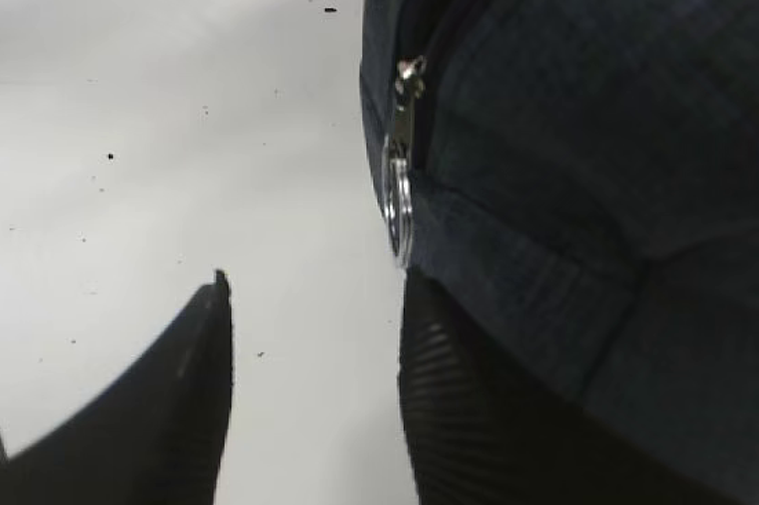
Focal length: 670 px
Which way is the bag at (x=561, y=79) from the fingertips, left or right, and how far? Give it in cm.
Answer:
right 4 centimetres
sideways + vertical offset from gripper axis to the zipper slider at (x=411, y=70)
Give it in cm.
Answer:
right 2 centimetres; up 4 centimetres
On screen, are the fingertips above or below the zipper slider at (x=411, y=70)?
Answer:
below
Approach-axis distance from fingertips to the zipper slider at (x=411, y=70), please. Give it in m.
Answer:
0.03 metres
